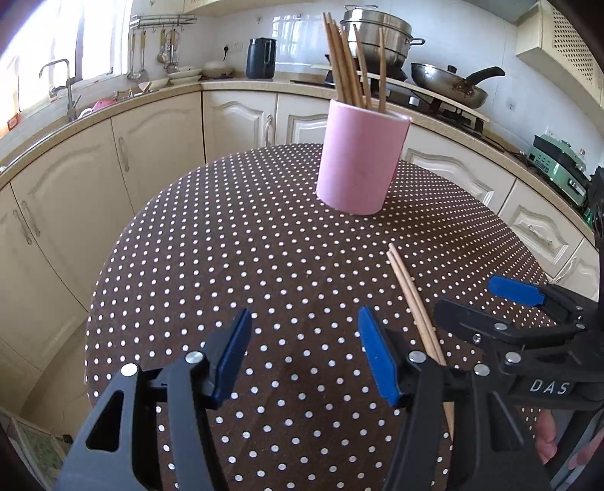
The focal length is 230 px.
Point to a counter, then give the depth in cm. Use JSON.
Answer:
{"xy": [161, 91], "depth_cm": 59.7}

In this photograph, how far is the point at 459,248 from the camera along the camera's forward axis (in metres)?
0.23

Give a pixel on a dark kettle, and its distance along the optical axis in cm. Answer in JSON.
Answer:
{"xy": [261, 58], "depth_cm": 80.5}

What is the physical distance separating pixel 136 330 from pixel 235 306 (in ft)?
0.25

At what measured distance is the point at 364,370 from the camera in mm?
127

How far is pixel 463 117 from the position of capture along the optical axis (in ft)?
2.05

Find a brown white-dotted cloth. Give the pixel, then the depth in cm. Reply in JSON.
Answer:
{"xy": [226, 264], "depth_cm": 17.5}

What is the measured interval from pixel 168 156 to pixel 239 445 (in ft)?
3.37

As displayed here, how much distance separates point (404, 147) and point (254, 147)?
22.57 inches

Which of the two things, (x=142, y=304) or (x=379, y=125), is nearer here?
(x=142, y=304)

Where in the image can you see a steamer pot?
(373,34)

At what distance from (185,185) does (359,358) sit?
0.26 m

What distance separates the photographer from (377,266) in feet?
0.63

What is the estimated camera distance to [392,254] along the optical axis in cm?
20.3

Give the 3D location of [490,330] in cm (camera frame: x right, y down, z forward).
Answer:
(9.4, 3.9, 8.4)

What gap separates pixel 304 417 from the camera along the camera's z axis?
0.10 metres

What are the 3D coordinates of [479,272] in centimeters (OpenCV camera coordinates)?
(19.3, 2.1, 20.3)

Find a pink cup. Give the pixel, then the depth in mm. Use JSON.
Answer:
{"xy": [359, 159], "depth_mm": 201}

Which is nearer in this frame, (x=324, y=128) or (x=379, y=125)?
(x=379, y=125)

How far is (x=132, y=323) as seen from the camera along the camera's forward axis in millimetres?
124

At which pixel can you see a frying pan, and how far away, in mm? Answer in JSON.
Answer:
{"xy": [449, 87], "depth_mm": 506}

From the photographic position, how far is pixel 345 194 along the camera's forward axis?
0.23m

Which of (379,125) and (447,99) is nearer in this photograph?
(379,125)
